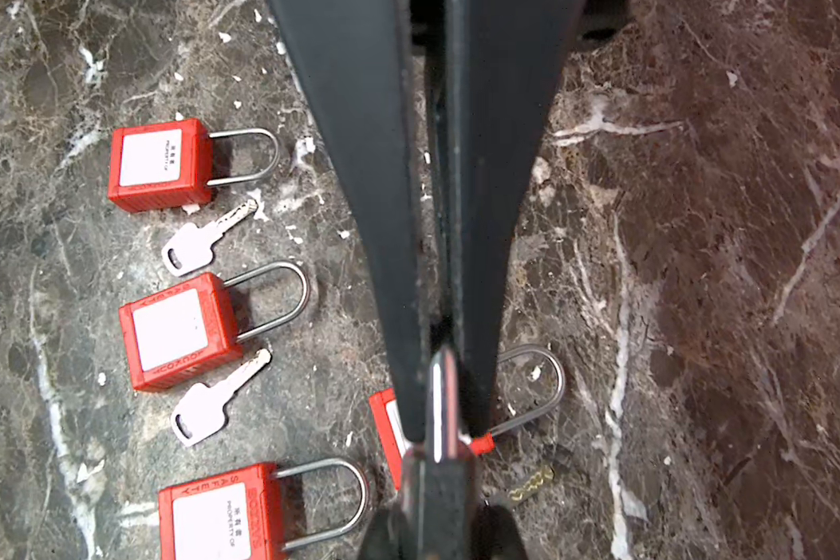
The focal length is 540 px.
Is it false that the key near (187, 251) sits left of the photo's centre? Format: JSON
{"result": "no"}
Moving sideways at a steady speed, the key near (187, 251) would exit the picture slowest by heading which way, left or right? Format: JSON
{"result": "right"}
